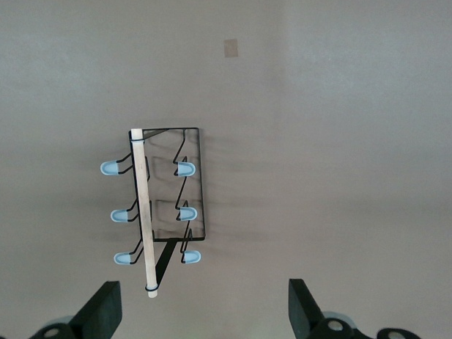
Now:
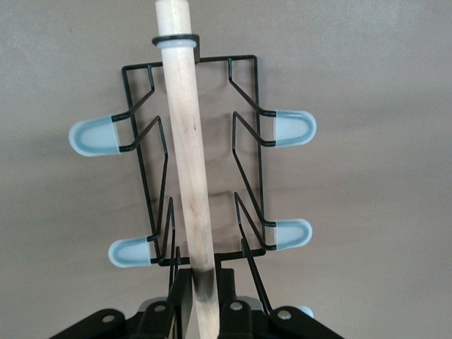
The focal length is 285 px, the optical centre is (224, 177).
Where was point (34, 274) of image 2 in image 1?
[67, 235]
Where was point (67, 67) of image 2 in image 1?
[102, 126]
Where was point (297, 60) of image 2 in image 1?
[222, 132]
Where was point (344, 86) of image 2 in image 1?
[248, 147]
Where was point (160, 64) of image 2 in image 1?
[149, 128]
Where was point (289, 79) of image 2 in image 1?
[217, 141]
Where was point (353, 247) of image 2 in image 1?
[258, 244]
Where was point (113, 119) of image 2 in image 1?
[117, 162]
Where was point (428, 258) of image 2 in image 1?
[308, 258]
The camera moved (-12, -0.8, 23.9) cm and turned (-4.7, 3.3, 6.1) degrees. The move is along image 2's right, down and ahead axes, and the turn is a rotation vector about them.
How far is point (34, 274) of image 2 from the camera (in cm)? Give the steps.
Same point in image 1: (67, 235)
Lens distortion: small
Without the rotation = (67, 235) rotated by (4.7, -3.3, -6.1) degrees = (54, 230)
Shift in y = 230 − 274 = -44 px
Pixels from centre = 230 − 177 = 53 px
Depth = (focal length × move down − pixels from centre × move ahead) ÷ shift = (285 × (-0.8) − 53 × 23.9) ÷ (-44) = (-228 − 1266.7) ÷ (-44) = -1494.7 ÷ (-44) = 34.0 cm
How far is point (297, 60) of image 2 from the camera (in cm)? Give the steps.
Same point in image 1: (222, 132)
Lens distortion: small
Without the rotation = (222, 132) rotated by (4.7, -3.3, -6.1) degrees = (199, 109)
Shift in x = 199 − 297 = -98 px
Pixels from centre = 199 − 224 = -25 px
Depth = (focal length × move right − pixels from centre × move ahead) ÷ shift = (285 × (-12) − (-25) × 23.9) ÷ (-98) = (-3420 − (-597.5)) ÷ (-98) = -2822.5 ÷ (-98) = 28.8 cm
